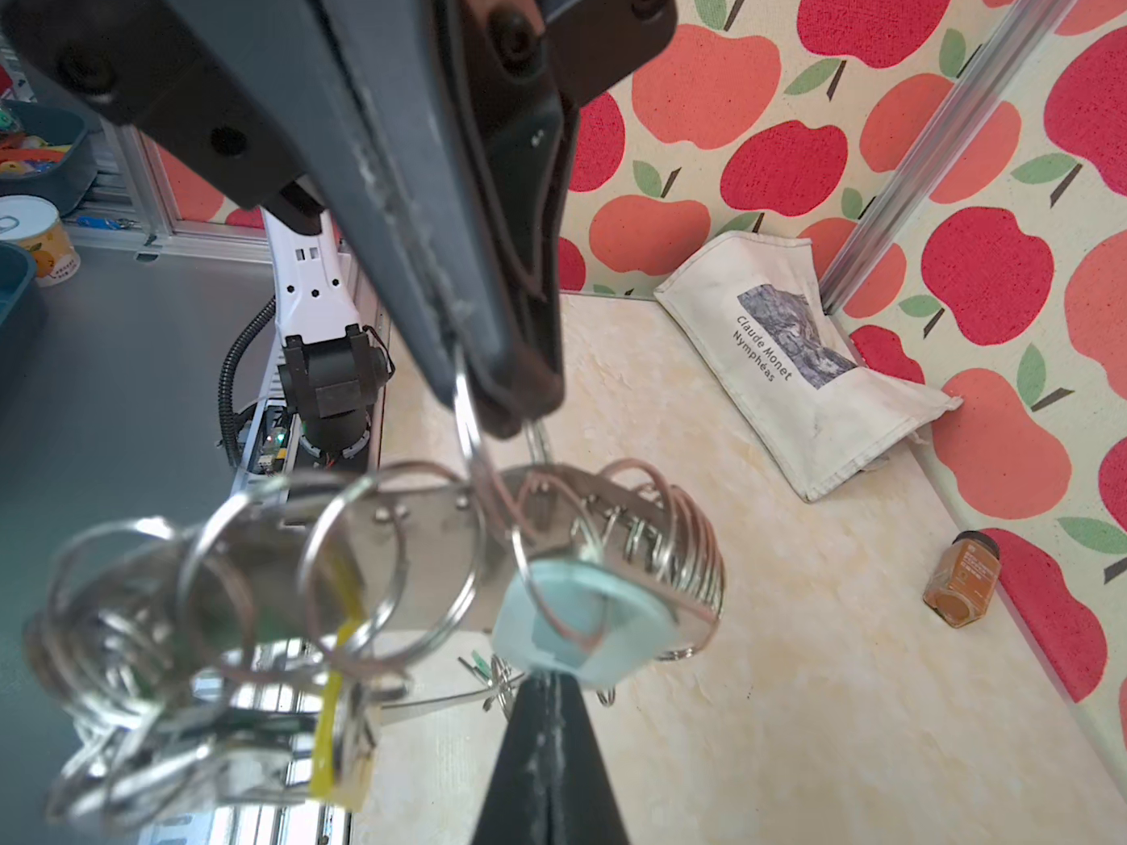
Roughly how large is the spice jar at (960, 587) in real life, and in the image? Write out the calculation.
Physical size: about 11.0 cm
Opposite edges: (943, 619), (990, 537)
Size in pixels = sqrt((990 - 943)^2 + (619 - 537)^2) = 95 px
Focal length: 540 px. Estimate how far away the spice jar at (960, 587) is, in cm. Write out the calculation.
Distance = focal length * physical size / size in pixels = 540 * 11.0 / 95 = 62.5 cm
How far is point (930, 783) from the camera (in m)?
0.489
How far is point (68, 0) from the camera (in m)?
0.079
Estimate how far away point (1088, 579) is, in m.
0.585
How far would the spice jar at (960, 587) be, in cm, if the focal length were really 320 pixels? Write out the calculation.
Distance = focal length * physical size / size in pixels = 320 * 11.0 / 95 = 37.1 cm
